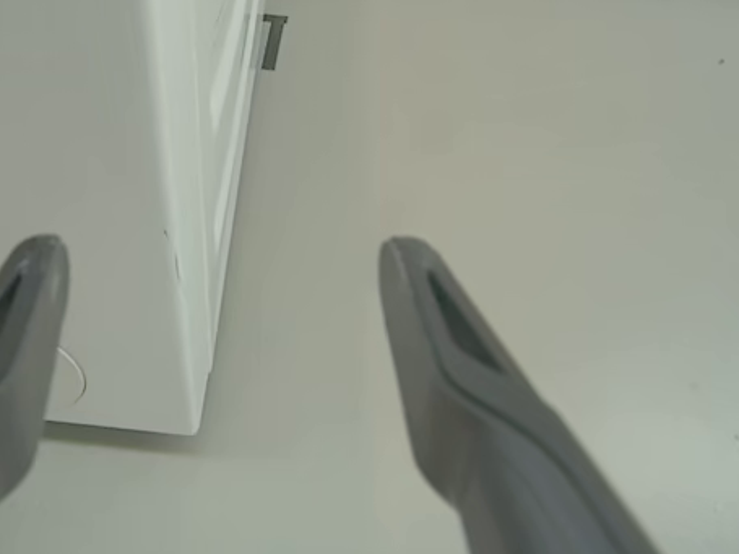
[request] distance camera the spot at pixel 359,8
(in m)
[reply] 0.76 m
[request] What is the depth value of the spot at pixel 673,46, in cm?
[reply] 77 cm
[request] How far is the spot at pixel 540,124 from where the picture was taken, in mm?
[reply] 680 mm
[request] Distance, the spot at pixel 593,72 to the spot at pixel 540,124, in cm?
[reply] 9 cm
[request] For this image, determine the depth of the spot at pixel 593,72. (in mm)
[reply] 733 mm
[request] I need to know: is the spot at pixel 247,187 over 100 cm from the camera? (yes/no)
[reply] no
